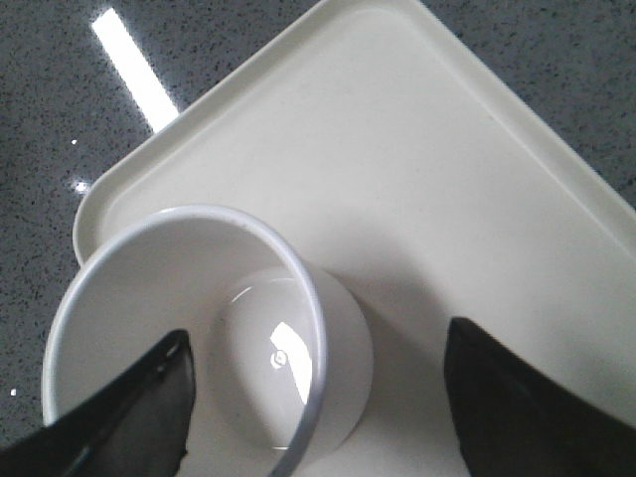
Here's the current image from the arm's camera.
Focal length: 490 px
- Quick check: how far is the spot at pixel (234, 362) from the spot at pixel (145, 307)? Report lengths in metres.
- ~0.056 m
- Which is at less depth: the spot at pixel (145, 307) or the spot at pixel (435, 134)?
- the spot at pixel (145, 307)
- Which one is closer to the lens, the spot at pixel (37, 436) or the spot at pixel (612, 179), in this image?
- the spot at pixel (37, 436)
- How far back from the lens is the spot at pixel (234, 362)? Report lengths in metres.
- ~0.231 m
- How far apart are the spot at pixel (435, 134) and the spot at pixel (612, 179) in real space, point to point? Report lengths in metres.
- ~0.075 m
